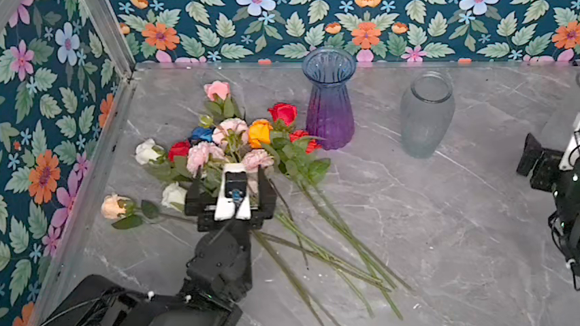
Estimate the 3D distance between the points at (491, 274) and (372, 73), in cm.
53.7
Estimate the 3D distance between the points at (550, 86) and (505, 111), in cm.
14.7
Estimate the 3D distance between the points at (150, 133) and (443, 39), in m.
0.709
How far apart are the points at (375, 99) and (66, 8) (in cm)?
68.1
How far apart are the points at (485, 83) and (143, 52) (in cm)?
84.1
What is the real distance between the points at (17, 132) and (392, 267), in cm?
70.8
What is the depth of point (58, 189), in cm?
99.4
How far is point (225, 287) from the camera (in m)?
0.682
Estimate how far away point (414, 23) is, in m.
1.168
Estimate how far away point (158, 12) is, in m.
1.135
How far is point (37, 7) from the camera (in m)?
0.923
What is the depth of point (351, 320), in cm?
85.0
